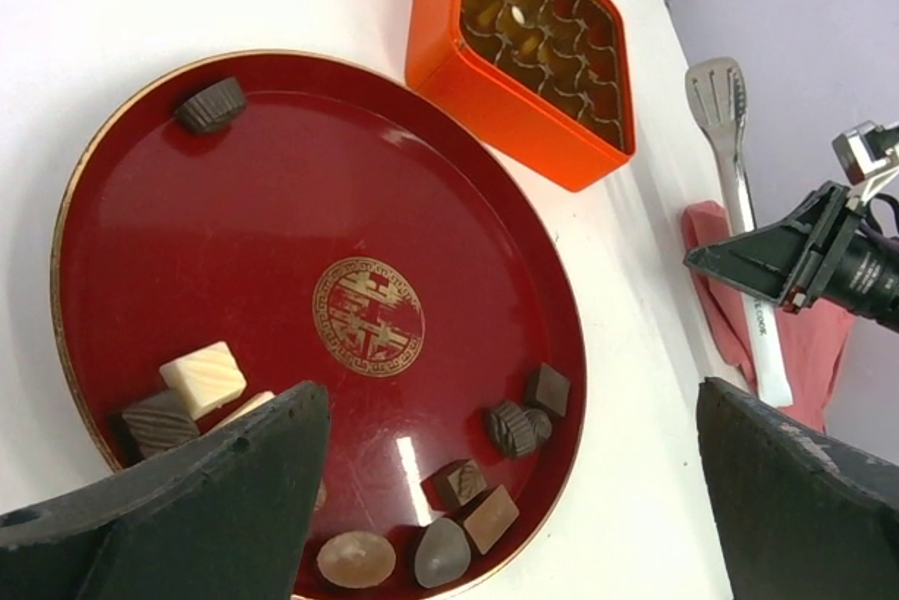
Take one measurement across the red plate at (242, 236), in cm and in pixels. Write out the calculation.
Actual span: about 29.0 cm
Edges: (85, 152), (559, 491)
Apparent span = sqrt((559 - 85)^2 + (491 - 152)^2) = 583 px
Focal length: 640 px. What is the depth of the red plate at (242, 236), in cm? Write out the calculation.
Depth = focal length * actual span / apparent span = 640 * 29.0 / 583 = 31.8 cm
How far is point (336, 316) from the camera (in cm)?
33.6
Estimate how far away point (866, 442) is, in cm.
77.4
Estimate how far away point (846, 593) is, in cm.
8.1
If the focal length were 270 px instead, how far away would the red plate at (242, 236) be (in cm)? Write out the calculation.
Depth = focal length * actual span / apparent span = 270 * 29.0 / 583 = 13.4 cm
